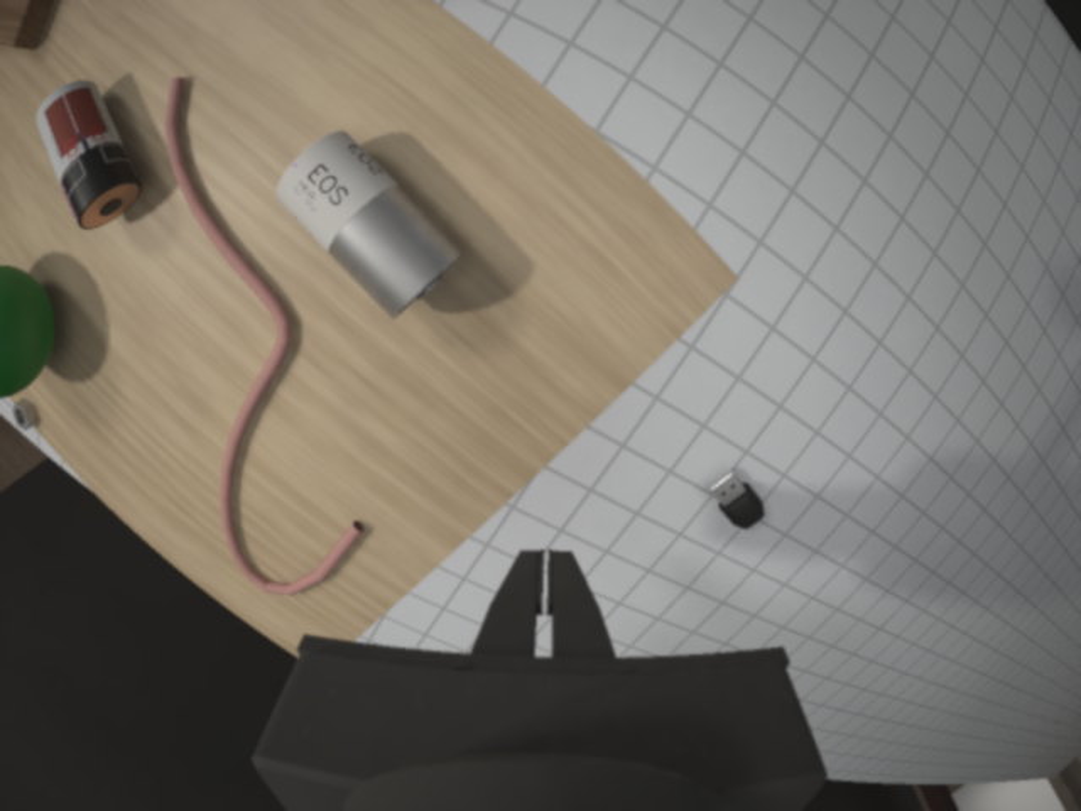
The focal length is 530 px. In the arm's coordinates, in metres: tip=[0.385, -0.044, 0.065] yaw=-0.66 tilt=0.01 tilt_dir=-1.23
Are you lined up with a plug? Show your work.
Plug: at (737, 500)
Where the gripper would land: (546, 451)
Error right in the picture ≈ 0.082 m
Error up in the picture ≈ -0.019 m
Picture right, in the arm's axes = (cos(yaw), sin(yaw)) = (cos(-0.66), sin(-0.66)) = (0.790, -0.613)
Picture up, in the arm's axes = (-sin(yaw), cos(yaw)) = (0.613, 0.790)
Move = error right × picture right + error up × picture up = 0.082 × (0.790, -0.613) + (-0.019) × (0.613, 0.790) = (0.053, -0.065) m
New position = tip + move = (0.385, -0.044) + (0.053, -0.065) = (0.438, -0.109) m
Length of the move = √(0.053² + (-0.065)²) = 0.084 m
Lined up (within 0.02 m)? 0.084 ≥ 0.02, so no
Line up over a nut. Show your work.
Nut: at (24, 414)
Where the gripper would land: (546, 451)
Error right in the picture ≈ -0.308 m
Error up in the picture ≈ 0.013 m
Picture right, in the arm's axes = (cos(yaw), sin(yaw)) = (cos(-0.66), sin(-0.66)) = (0.790, -0.613)
Picture up, in the arm's axes = (-sin(yaw), cos(yaw)) = (0.613, 0.790)
Move = error right × picture right + error up × picture up = -0.308 × (0.790, -0.613) + 0.013 × (0.613, 0.790) = (-0.235, 0.199) m
New position = tip + move = (0.385, -0.044) + (-0.235, 0.199) = (0.150, 0.155) m
Length of the move = √((-0.235)² + 0.199²) = 0.308 m
Lined up already (within 0.02 m)? 0.308 ≥ 0.02, so no
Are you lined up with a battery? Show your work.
Battery: at (365, 222)
Where the gripper would land: (546, 451)
Error right in the picture ≈ -0.058 m
Error up in the picture ≈ 0.094 m
Picture right, in the arm's axes = (cos(yaw), sin(yaw)) = (cos(-0.66), sin(-0.66)) = (0.790, -0.613)
Picture up, in the arm's axes = (-sin(yaw), cos(yaw)) = (0.613, 0.790)
Move = error right × picture right + error up × picture up = -0.058 × (0.790, -0.613) + 0.094 × (0.613, 0.790) = (0.012, 0.110) m
New position = tip + move = (0.385, -0.044) + (0.012, 0.110) = (0.397, 0.066) m
Length of the move = √(0.012² + 0.110²) = 0.111 m
Lined up (within 0.02 m)? 0.111 ≥ 0.02, so no
